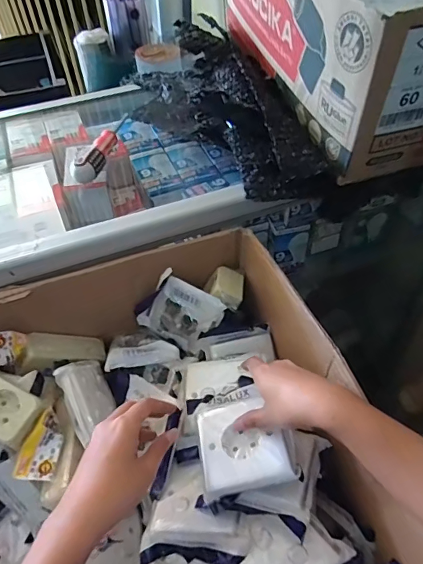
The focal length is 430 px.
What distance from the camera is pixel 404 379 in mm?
1159

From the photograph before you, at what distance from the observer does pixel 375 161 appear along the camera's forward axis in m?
0.533

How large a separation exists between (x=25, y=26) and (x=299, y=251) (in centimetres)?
238.9

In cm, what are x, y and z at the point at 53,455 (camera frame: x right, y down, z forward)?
(-17.4, 19.2, 47.3)

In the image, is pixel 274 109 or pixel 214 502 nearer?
pixel 214 502

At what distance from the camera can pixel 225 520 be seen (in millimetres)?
418

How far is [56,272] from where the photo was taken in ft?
1.773

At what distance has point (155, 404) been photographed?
1.323ft

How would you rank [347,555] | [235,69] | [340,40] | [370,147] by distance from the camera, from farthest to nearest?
[235,69] → [370,147] → [340,40] → [347,555]

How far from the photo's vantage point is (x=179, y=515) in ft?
1.408

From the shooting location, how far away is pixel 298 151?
538 millimetres

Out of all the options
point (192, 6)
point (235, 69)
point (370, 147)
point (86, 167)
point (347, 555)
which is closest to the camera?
point (347, 555)

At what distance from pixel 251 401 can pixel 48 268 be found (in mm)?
292

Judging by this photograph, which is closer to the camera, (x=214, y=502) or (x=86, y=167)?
(x=214, y=502)

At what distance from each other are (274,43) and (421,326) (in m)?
0.781

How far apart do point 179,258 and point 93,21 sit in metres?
2.492

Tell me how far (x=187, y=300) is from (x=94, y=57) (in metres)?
1.219

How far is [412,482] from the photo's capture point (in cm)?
31.1

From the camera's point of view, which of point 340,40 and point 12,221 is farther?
point 12,221

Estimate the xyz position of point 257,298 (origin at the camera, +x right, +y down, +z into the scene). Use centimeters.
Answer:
(6.5, 2.3, 59.5)

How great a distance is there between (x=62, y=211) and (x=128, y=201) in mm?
183

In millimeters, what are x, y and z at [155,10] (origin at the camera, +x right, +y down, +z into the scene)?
(-224, -1082, 1704)

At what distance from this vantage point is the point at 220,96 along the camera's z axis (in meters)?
0.562
